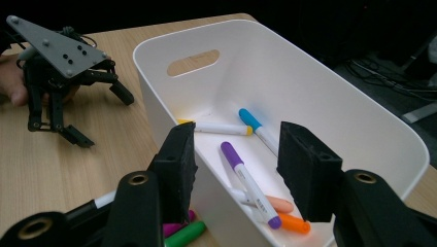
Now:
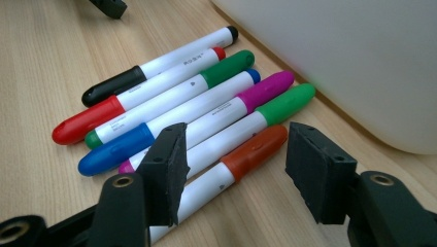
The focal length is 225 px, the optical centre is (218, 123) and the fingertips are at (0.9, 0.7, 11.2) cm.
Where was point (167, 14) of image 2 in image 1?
[124, 147]
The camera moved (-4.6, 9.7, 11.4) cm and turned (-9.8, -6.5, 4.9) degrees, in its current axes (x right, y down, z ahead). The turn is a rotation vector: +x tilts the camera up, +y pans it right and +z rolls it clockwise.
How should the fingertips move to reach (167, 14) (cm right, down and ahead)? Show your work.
In image 1: (124, 147)
Lens distortion: small
Corrected for the turn = (124, 147) rotated by (9.8, 6.5, -4.9) degrees = (154, 115)
Parallax in y = 115 − 14 = 101 px
Pixels from centre = 115 − 123 = -8 px
Depth = (focal length × move down − pixels from centre × move ahead) ÷ parallax = (225 × 9.7 − (-8) × 11.4) ÷ 101 = (2182.5 − (-91.2)) ÷ 101 = 2273.7 ÷ 101 = 22.5 cm
Right of the camera = (x − centre x) × depth ÷ focal length = (167 − 218) × 22.5 ÷ 225 = -5.1 cm
Down from the camera = (y − centre y) × depth ÷ focal length = (14 − 123) × 22.5 ÷ 225 = -10.9 cm
From the fingertips = (right, down, depth) − fingertips = (-5.1, -10.9, 22.5) − (0.9, 0.7, 11.2) = (-6.0, -11.6, 11.3) cm
Between the fingers? no
